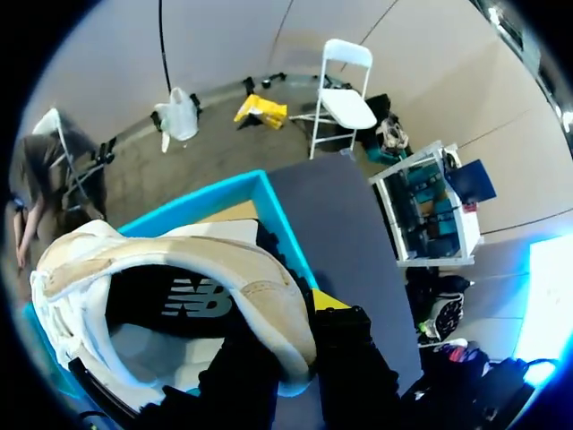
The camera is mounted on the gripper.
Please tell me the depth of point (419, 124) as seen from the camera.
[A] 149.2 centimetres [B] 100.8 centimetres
A
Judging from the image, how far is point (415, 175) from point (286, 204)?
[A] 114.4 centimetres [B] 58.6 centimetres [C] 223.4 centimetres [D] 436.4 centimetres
A
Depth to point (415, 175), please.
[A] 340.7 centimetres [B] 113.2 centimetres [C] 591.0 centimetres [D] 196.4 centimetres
B
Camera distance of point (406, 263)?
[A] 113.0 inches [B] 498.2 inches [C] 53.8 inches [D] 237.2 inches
C
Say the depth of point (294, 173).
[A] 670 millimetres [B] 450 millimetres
B
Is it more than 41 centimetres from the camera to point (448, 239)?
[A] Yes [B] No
A
